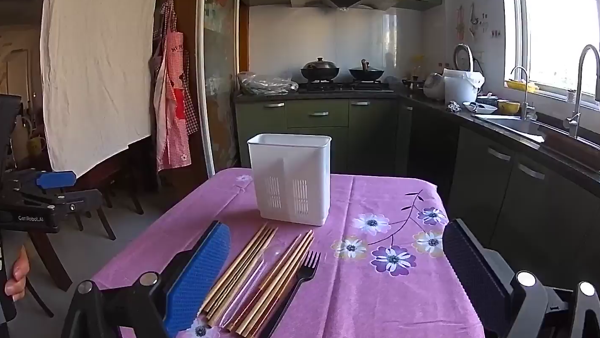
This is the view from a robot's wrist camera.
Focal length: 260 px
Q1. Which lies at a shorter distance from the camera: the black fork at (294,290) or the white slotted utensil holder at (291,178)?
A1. Looks like the black fork.

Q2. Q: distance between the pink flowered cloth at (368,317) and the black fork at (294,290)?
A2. About 10.8 cm.

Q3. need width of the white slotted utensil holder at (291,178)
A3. It's about 14.4 cm across.

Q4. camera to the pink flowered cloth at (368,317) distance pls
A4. Looks like 27.6 cm.

